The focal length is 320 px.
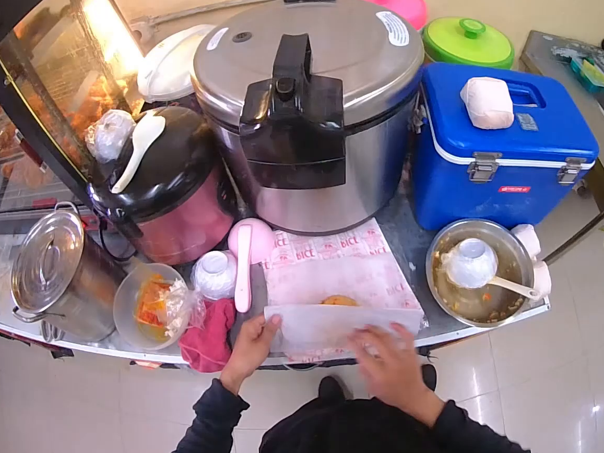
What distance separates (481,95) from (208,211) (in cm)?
50.4

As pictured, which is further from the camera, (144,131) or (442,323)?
(442,323)

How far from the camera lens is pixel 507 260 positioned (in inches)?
21.59

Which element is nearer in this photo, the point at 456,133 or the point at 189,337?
the point at 456,133

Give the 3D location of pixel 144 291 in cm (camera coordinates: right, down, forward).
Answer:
(-32.0, 13.6, 58.8)

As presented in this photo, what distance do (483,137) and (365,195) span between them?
10.27 inches

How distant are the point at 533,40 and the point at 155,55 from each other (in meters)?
1.300

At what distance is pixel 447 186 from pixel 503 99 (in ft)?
0.581

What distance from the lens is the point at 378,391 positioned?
1.324 feet

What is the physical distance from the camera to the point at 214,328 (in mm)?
518

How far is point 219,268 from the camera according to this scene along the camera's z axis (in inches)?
22.46

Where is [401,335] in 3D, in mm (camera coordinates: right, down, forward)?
(142, 163, 438)

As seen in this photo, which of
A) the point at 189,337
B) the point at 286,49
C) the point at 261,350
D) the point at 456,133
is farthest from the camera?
the point at 189,337

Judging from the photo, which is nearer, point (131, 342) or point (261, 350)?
point (261, 350)

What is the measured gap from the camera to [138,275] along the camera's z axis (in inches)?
23.74

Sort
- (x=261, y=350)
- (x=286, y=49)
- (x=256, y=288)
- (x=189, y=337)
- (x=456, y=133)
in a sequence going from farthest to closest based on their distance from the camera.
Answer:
(x=256, y=288) > (x=189, y=337) > (x=261, y=350) > (x=456, y=133) > (x=286, y=49)

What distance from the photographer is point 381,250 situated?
2.059 feet

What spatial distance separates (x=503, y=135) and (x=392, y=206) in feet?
1.029

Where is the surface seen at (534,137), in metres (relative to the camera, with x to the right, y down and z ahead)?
(0.362, -0.133, 0.393)

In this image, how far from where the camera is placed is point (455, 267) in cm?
53.7

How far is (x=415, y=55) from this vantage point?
401mm

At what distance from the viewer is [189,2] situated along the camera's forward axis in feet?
2.514

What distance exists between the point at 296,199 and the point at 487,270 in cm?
37.7
